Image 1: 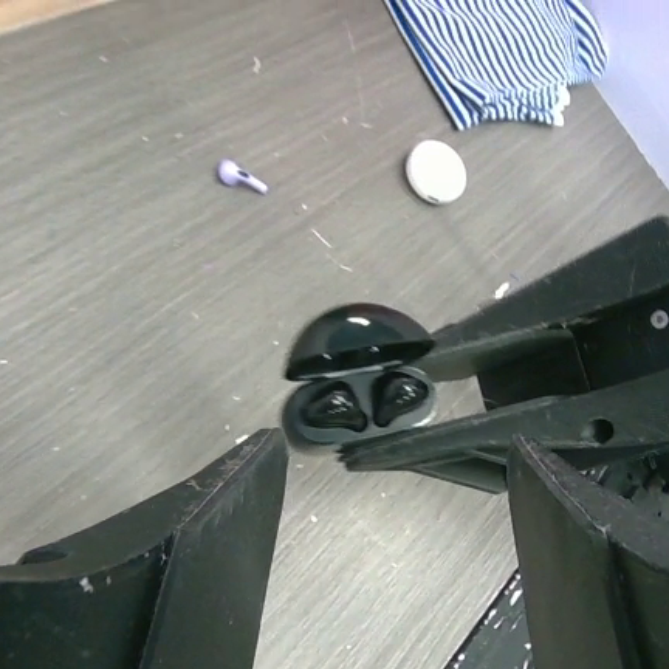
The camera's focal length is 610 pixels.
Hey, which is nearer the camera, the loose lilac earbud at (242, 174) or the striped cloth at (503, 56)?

The loose lilac earbud

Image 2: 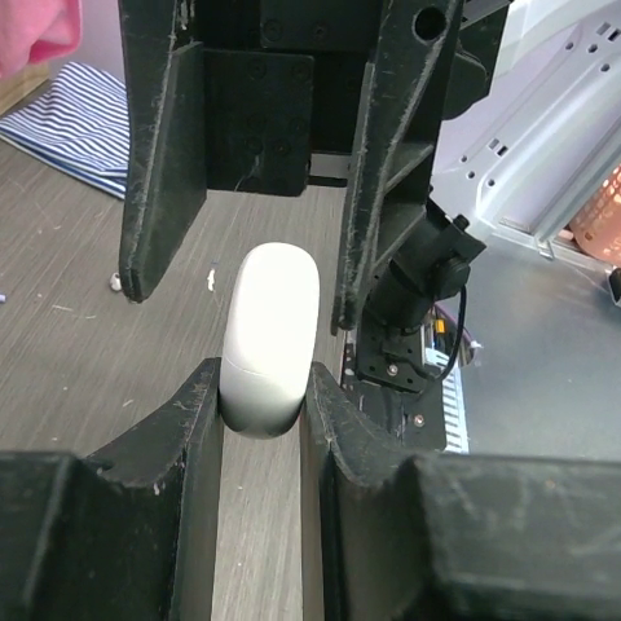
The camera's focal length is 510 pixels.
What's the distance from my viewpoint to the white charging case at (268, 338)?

10.9 centimeters

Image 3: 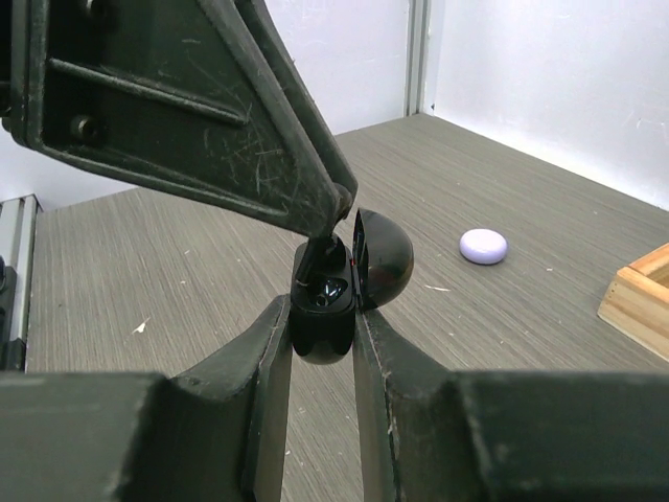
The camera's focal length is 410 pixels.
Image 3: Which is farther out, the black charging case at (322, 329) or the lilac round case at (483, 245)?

The lilac round case

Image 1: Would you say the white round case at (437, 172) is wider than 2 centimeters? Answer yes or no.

Yes

